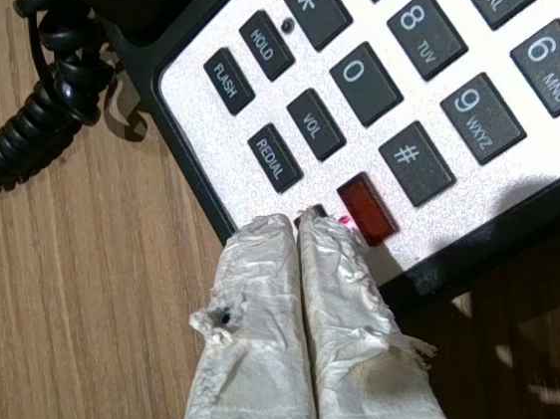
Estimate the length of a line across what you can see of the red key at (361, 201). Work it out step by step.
True size ≈ 1.5 cm
Edges: (349, 180), (384, 239)
Size in the image = √((384 − 349)² + (239 − 180)²) = 69 px
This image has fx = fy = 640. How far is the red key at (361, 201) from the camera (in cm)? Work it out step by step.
Depth = focal length × true size / size in the image = 640 × 1.5 / 69 = 13.9 cm
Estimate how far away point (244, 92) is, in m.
0.15
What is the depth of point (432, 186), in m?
0.13
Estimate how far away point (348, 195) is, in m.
0.14
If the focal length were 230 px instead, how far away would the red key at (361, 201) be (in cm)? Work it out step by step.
Depth = focal length × true size / size in the image = 230 × 1.5 / 69 = 5.0 cm
